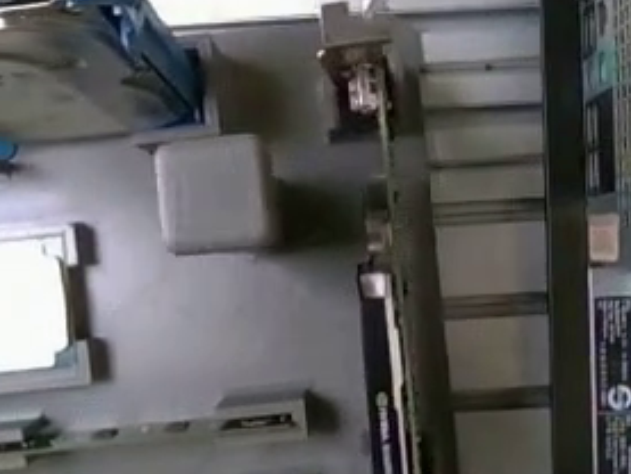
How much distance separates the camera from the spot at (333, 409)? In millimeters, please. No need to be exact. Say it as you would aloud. Three hundred sixty-five millimetres.
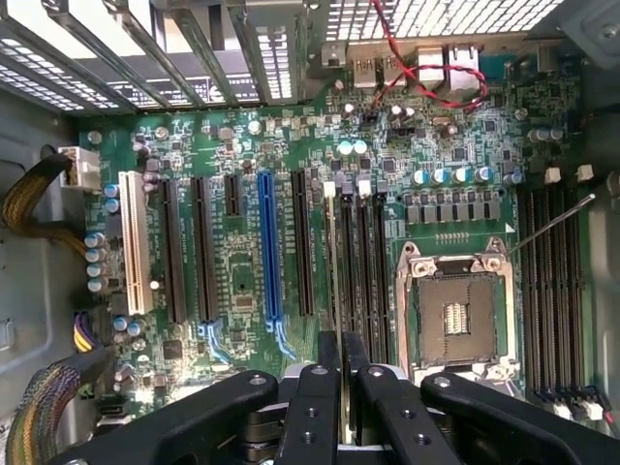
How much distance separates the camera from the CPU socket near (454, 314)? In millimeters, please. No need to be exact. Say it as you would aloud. Two hundred forty-six millimetres.
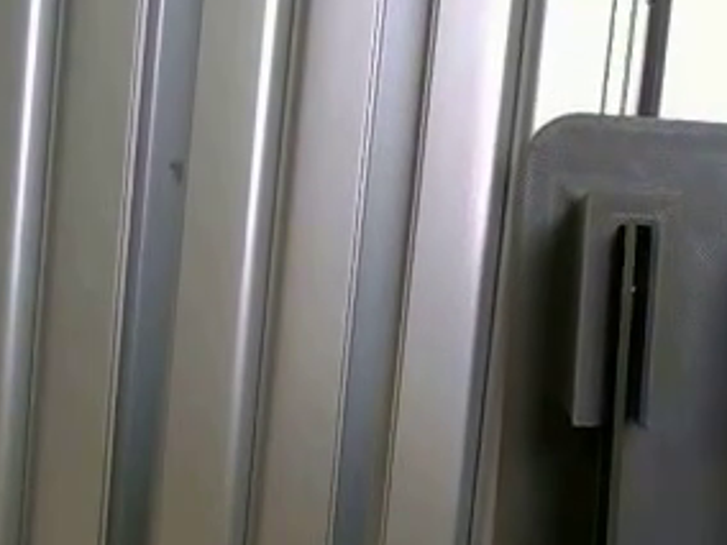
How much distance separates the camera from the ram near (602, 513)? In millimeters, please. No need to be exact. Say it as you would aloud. One hundred fifty-five millimetres.
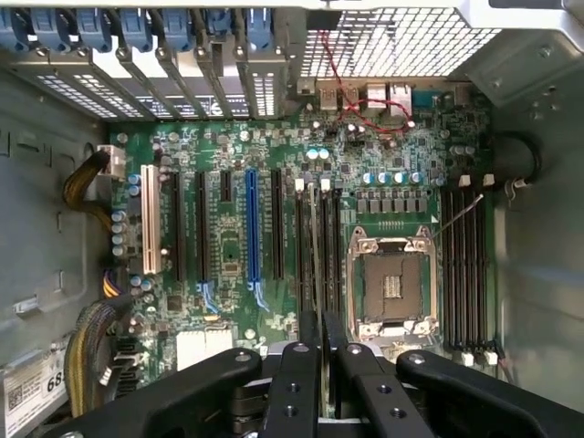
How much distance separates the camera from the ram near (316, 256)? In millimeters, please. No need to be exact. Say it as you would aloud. Two hundred ninety-six millimetres.
